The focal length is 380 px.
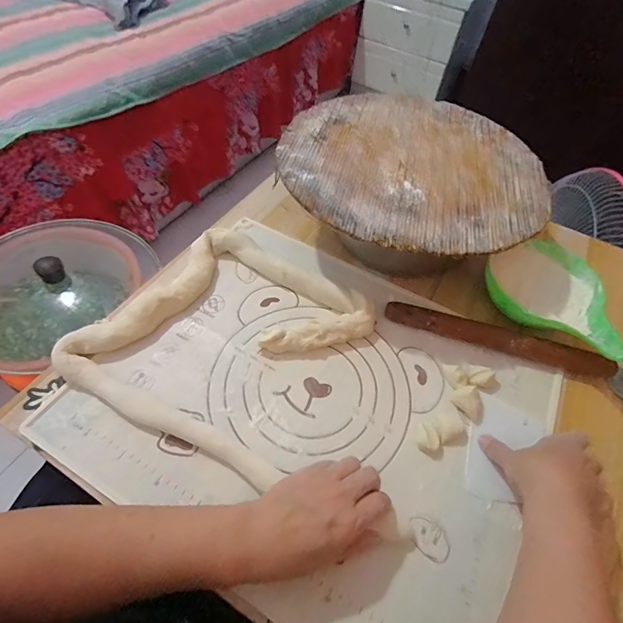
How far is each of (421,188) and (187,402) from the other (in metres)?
0.383

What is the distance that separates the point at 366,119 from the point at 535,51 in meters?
0.582

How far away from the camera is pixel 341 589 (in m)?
0.335

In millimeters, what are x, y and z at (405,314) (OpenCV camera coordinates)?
(123, 4, 493)

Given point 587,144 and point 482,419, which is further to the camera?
point 587,144

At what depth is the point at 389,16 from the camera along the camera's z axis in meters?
1.635

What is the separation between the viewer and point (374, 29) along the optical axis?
1692mm

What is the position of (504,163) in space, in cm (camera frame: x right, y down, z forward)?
(26.9, -20.6, 52.7)

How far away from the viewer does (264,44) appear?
1.248 metres

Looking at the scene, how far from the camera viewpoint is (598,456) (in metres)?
0.424

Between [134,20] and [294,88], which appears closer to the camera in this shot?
[134,20]

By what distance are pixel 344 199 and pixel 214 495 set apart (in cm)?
35.2

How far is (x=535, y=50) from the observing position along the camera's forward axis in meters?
0.846

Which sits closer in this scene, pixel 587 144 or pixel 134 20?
pixel 587 144

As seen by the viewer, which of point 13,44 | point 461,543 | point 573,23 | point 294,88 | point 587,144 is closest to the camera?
point 461,543

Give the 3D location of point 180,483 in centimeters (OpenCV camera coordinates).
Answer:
(-13.0, 17.1, 37.7)

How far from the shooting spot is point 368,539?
35.1 centimetres

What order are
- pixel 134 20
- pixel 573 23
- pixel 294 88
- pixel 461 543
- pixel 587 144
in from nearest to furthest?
1. pixel 461 543
2. pixel 573 23
3. pixel 587 144
4. pixel 134 20
5. pixel 294 88

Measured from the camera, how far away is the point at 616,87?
0.800 metres

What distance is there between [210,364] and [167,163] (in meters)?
0.866

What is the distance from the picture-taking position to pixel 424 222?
1.437 ft

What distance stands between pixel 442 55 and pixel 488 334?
165.5 cm

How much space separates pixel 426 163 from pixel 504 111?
611 millimetres
